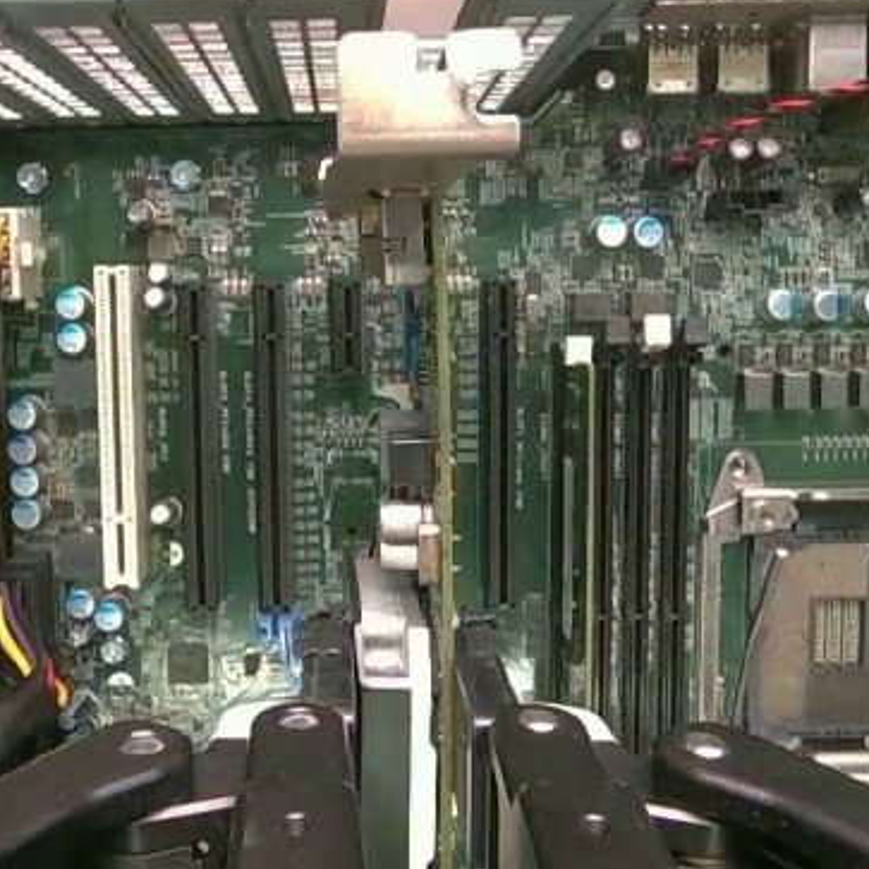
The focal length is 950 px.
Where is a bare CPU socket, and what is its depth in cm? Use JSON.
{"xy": [836, 614], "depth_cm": 26.1}
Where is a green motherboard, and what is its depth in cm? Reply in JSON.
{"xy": [295, 398], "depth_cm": 26.0}
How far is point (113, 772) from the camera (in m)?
0.093
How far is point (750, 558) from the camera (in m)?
0.259
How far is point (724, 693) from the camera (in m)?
0.263
